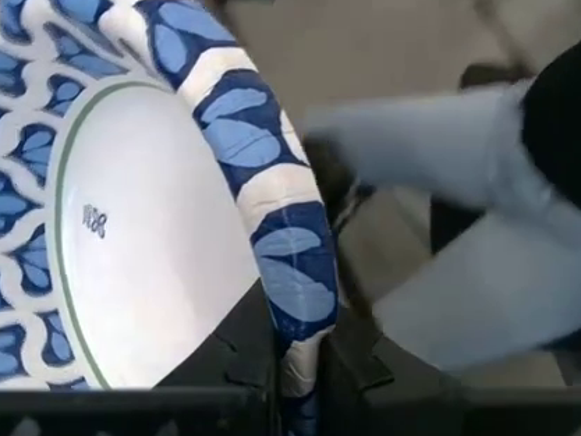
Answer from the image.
depth of the surface at x=310, y=379 -> 7.9 cm
From the camera, how far is the surface at x=556, y=39? -> 226.7 cm
For my depth test, please say which of the surface at x=535, y=188 and the surface at x=394, y=41 is the farther object. -> the surface at x=394, y=41
How far does the camera sit from the surface at x=269, y=139? -> 8.0 cm
am i right that the surface at x=218, y=110 is further from camera than the surface at x=32, y=135 -> nope
I'd like to know the distance between the surface at x=310, y=379 and the surface at x=269, y=139. -> 4.2 cm
So how far is the surface at x=394, y=41 from the surface at x=32, y=135? -> 190.0 cm
What's the spatial distance between the surface at x=535, y=188 and the surface at x=218, y=110? -> 66.4 cm
